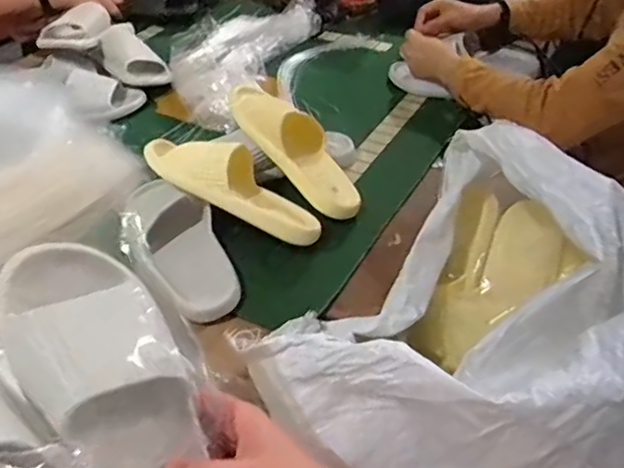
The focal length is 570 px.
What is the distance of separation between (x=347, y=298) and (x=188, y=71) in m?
0.64

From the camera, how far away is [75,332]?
1.349 feet

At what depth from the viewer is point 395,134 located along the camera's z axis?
1.02 m

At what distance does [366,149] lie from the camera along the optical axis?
100.4cm

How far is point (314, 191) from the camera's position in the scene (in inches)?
32.31

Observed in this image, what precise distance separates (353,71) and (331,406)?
81.3 centimetres

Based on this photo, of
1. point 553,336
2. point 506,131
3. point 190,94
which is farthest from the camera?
point 190,94

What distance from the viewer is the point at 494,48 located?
4.147 ft

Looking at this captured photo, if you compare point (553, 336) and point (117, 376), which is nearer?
point (117, 376)

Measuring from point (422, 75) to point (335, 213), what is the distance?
1.467 feet

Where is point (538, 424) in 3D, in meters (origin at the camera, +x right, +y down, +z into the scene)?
(0.199, 0.168, 0.503)

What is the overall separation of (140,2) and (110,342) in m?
1.27

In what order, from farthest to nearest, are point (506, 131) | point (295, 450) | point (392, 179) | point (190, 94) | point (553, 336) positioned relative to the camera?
1. point (190, 94)
2. point (392, 179)
3. point (506, 131)
4. point (553, 336)
5. point (295, 450)

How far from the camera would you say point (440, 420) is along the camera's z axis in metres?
0.52

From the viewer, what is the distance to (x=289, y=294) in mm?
762

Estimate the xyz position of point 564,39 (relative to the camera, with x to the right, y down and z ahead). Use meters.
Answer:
(0.567, -0.437, 1.284)

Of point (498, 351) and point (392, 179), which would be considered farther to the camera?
point (392, 179)

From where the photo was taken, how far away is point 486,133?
0.70 metres

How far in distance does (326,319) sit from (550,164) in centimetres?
32.1

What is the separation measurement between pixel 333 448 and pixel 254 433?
143 millimetres

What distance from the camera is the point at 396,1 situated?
5.075 ft

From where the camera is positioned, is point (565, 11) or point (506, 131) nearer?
point (506, 131)

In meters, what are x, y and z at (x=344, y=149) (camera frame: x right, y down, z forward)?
(0.054, -0.141, 0.960)
